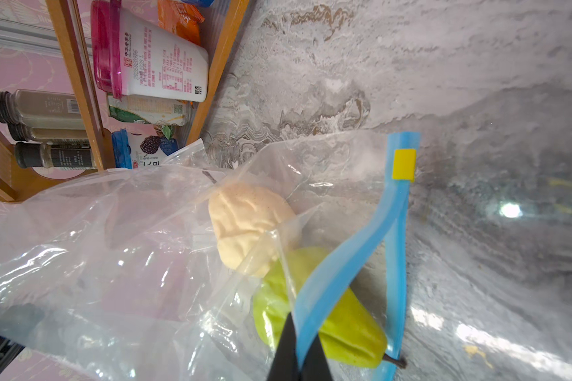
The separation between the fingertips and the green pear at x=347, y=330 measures 0.06 m.
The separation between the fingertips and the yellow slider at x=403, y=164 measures 0.09 m.
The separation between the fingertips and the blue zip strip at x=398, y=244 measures 0.08 m.
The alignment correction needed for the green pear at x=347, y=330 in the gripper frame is 0.03 m right and 0.04 m down.
